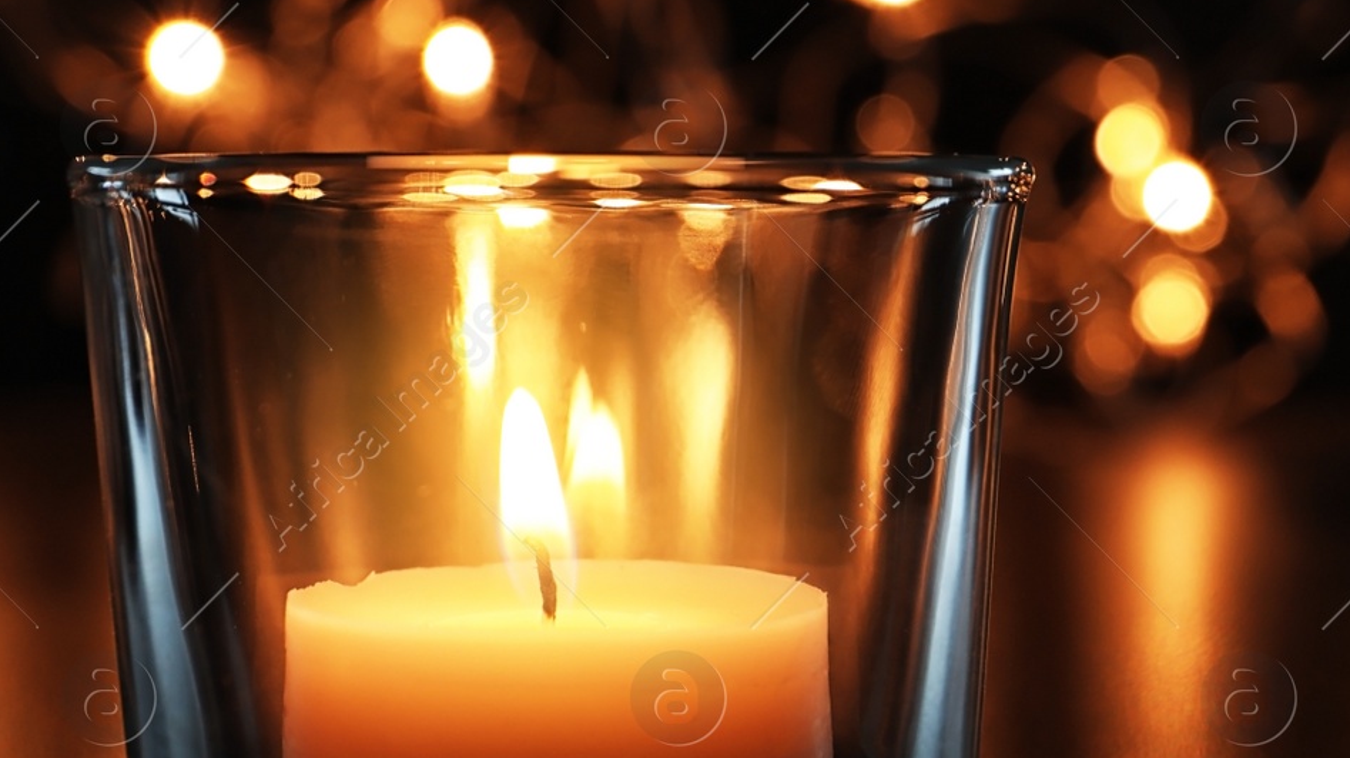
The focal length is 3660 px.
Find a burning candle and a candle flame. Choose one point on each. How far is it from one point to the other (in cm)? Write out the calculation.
Burning candle: at (556, 714), depth: about 27.0 cm
Candle flame: at (531, 486), depth: about 27.8 cm
Difference across the image: about 1.7 cm
Depth difference = 27.8 - 27.0 = 0.8 cm
Straight-line distance = sqrt(difference across the image^2 + depth difference^2) = sqrt(1.7^2 + 0.8^2) = 1.9 cm
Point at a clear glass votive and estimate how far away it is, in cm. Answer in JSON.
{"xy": [545, 580], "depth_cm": 27.8}
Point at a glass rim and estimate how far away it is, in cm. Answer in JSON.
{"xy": [568, 177], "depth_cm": 26.8}
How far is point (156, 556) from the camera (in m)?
0.279
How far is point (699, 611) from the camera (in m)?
0.278
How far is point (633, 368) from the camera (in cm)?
28.1
